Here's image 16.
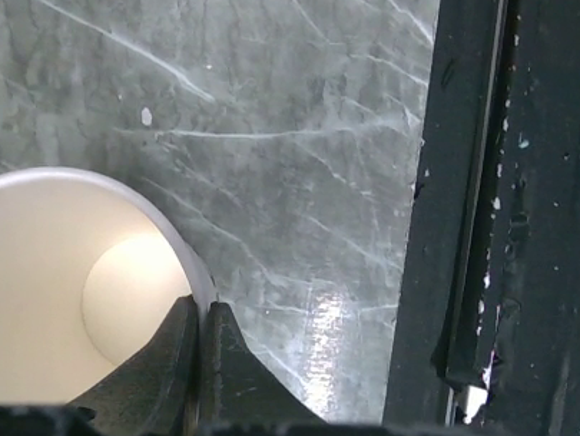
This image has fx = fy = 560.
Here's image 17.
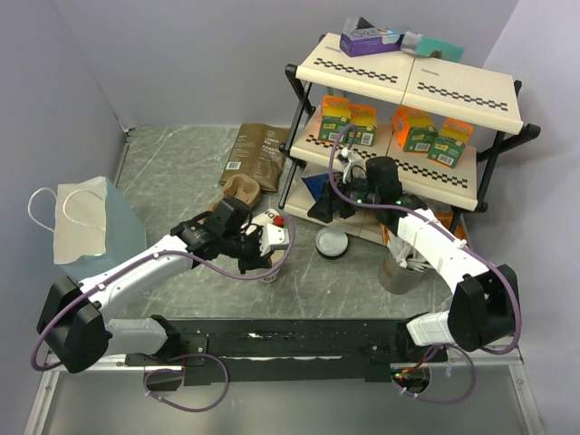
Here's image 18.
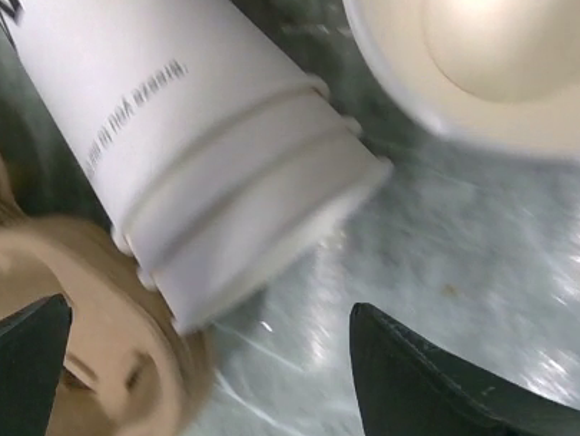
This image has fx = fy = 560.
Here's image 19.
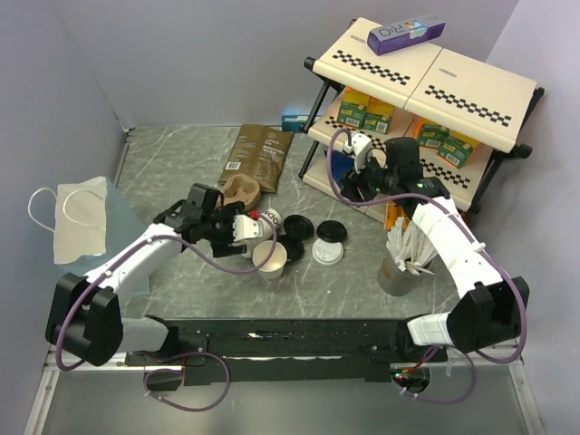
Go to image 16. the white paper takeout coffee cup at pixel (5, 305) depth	16.9 centimeters
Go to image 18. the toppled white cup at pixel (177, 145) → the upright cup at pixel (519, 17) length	13.1 centimeters
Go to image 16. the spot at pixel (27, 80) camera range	25.6 centimeters
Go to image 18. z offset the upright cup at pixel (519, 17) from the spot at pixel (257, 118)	5.1 centimeters
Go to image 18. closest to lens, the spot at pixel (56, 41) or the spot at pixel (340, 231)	The spot at pixel (56, 41)
